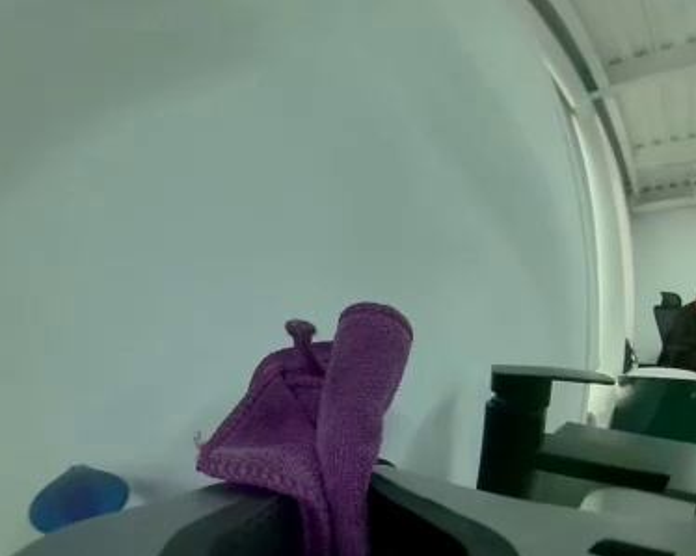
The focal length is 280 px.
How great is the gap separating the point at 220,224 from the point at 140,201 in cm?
4.1

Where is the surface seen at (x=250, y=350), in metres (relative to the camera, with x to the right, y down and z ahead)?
(-0.051, 0.037, 0.137)

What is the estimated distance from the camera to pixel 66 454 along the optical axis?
0.074m

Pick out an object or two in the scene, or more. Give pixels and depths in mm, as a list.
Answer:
- purple cloth (343, 410): 84 mm

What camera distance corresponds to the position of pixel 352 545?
0.211ft

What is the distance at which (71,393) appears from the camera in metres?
0.083

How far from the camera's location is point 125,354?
10.1 cm

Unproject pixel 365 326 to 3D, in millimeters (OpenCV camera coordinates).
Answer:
(6, 17, 98)

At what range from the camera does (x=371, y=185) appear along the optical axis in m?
0.202

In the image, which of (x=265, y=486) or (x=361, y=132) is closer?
(x=265, y=486)

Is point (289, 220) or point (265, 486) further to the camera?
point (289, 220)

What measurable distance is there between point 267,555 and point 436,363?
196 mm

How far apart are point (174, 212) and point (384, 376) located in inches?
4.81

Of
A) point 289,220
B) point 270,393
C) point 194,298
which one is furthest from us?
point 289,220

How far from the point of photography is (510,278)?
1.071ft

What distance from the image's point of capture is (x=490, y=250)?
299 mm

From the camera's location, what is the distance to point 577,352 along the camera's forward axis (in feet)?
1.756

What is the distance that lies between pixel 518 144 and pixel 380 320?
18.19 inches
